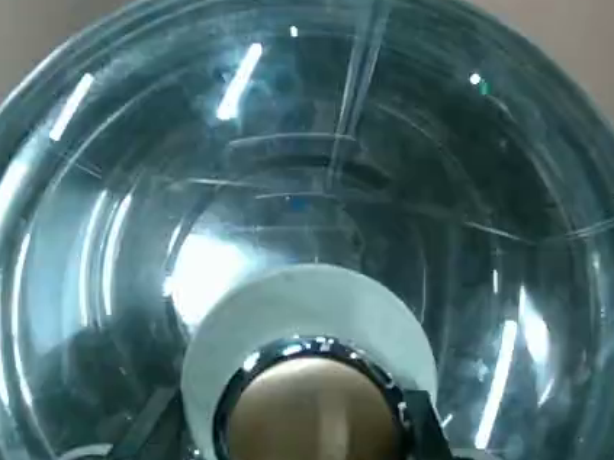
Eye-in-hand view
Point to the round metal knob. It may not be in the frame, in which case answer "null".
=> <312, 433>
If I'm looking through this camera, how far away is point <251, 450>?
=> ~130 mm
